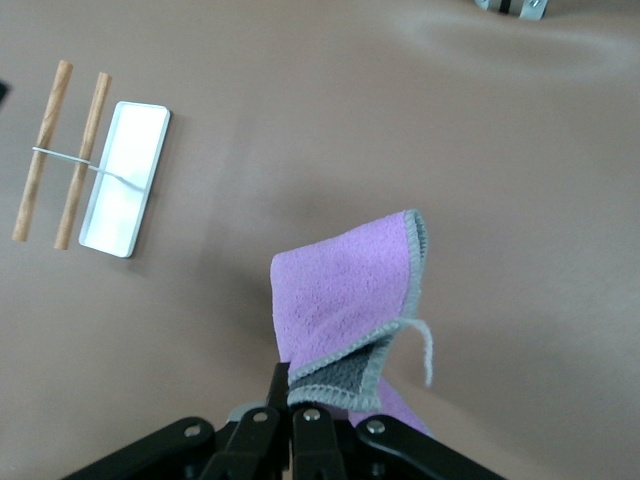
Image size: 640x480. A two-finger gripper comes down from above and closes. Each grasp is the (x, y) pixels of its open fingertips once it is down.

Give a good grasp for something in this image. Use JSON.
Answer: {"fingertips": [[51, 145], [71, 165]]}

